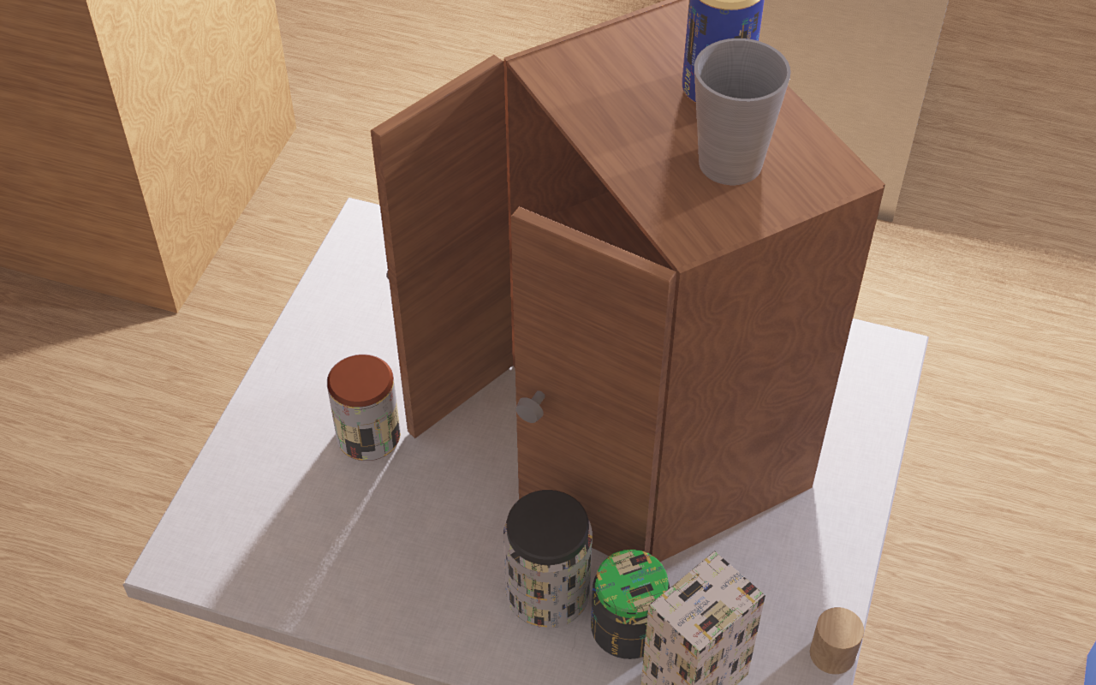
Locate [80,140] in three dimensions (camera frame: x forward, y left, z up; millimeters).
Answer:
(2397, 745, 321)

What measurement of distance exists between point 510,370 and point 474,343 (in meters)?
0.11

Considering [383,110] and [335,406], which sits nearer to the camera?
[335,406]

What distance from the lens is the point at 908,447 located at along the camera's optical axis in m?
2.50

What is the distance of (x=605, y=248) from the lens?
1283 millimetres

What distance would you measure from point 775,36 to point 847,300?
1255 mm

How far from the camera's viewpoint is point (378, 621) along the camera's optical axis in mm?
1586

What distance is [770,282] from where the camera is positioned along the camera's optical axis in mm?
1345

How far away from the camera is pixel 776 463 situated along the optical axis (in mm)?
1605

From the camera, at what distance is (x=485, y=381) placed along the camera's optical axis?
1776 mm

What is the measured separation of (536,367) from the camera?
145.2 centimetres

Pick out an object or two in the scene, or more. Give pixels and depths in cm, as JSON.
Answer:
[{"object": "cup", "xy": [733, 120], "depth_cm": 126.2}, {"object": "can", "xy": [364, 407], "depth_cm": 163.5}]

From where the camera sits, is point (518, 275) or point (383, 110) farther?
point (383, 110)

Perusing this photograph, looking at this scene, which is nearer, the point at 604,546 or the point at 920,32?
the point at 604,546

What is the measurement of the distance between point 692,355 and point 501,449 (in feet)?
1.38

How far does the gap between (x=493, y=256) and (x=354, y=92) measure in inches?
60.22

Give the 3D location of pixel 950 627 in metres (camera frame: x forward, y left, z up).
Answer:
(2.282, -0.610, -0.432)

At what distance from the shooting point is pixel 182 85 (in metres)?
2.49
